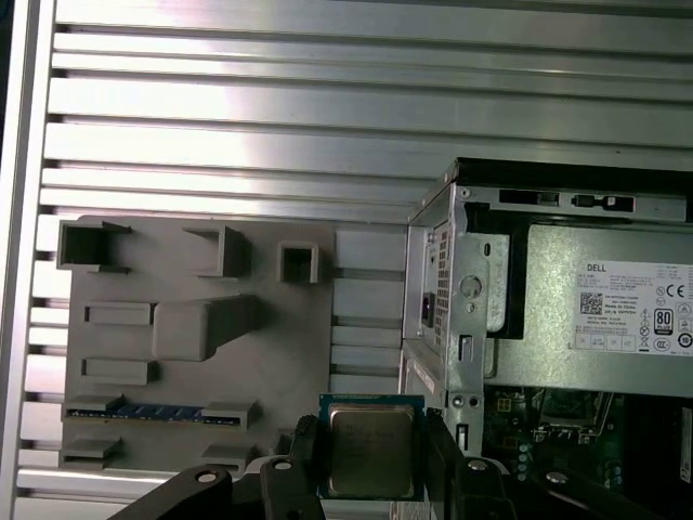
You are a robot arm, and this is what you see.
closest to lens, the cpu seen at 370,449 or point 13,406: The cpu seen at 370,449.
closest to lens, point 485,308 or point 158,482: Point 485,308.
closest to lens, point 582,60 or point 449,504: Point 449,504.
closest to lens, point 217,113 or point 291,490: Point 291,490.
true distance point 485,308 to the cpu seen at 370,449: 3.1 inches.
